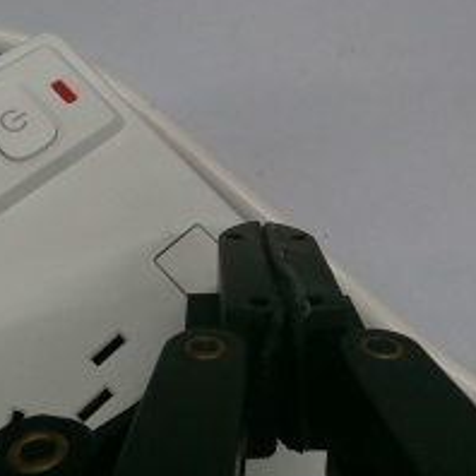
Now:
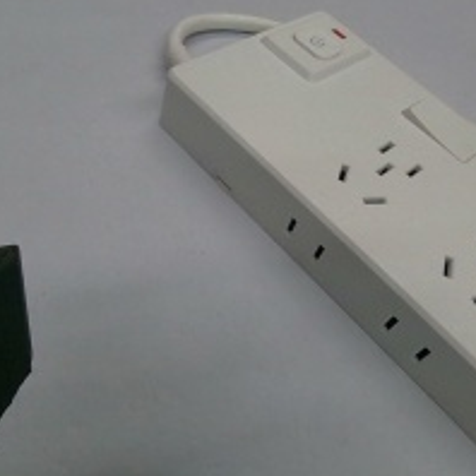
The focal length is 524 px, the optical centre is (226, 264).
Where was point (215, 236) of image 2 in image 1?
out of view
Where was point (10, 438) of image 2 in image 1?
out of view
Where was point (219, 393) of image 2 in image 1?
out of view
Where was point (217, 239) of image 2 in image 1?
out of view
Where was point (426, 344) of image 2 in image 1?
out of view
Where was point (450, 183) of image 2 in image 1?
hidden
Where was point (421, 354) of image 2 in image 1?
out of view
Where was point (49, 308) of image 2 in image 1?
out of view
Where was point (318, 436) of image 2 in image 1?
out of view
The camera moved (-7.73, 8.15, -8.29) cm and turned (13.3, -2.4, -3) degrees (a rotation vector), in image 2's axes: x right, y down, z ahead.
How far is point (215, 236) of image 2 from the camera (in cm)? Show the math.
In image 1: out of view, so can't triangulate
Depth by eye: about 18.0 cm
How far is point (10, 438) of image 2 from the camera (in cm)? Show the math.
In image 1: out of view, so can't triangulate
Depth by eye: about 13.4 cm
